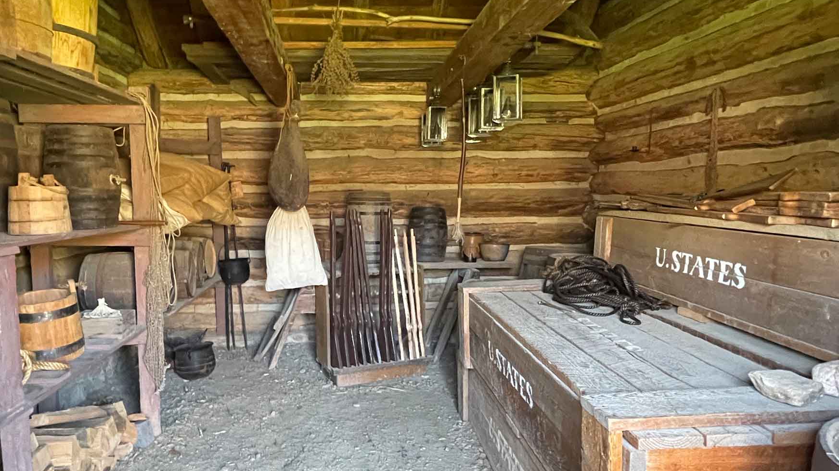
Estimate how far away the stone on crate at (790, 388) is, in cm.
139.5
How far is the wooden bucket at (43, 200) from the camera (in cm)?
216.2
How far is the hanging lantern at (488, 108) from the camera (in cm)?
359.8
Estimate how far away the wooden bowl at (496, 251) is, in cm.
453.5
